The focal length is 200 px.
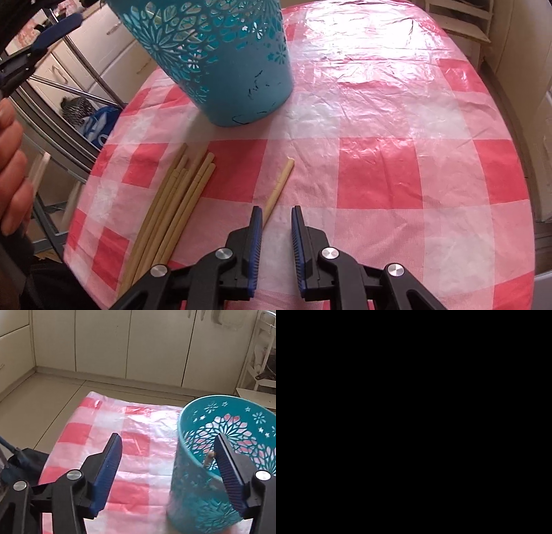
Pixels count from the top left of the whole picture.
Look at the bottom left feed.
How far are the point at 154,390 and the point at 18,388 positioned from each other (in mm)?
998

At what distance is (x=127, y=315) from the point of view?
100.8 centimetres

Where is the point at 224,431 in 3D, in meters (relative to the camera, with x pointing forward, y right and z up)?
(0.236, 0.110, -0.015)

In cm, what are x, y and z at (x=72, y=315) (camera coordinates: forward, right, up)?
(105.1, -43.8, 64.7)

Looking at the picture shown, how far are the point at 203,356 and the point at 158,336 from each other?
30.1cm

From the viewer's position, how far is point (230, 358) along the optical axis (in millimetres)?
1055

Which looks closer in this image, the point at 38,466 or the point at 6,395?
the point at 38,466

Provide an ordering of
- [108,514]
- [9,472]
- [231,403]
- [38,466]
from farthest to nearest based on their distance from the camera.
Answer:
[38,466]
[9,472]
[108,514]
[231,403]

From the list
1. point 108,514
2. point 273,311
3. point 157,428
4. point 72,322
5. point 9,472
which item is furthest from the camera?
point 72,322

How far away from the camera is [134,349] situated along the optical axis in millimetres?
1141

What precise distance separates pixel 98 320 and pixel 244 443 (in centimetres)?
111.4

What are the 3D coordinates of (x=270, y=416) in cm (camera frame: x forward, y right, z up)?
(19.0, 15.3, 0.1)

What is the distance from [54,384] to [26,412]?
1.101ft

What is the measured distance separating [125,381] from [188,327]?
0.549 meters

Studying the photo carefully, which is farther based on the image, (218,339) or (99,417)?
(218,339)

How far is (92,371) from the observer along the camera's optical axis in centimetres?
129.1

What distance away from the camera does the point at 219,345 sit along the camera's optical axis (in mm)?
1017

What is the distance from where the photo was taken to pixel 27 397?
1.158 metres

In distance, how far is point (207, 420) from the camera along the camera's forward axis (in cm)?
22.5

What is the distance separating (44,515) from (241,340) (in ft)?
3.961

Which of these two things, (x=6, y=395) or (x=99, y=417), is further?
(x=6, y=395)

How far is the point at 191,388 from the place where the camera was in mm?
1243

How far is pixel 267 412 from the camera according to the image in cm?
19.4
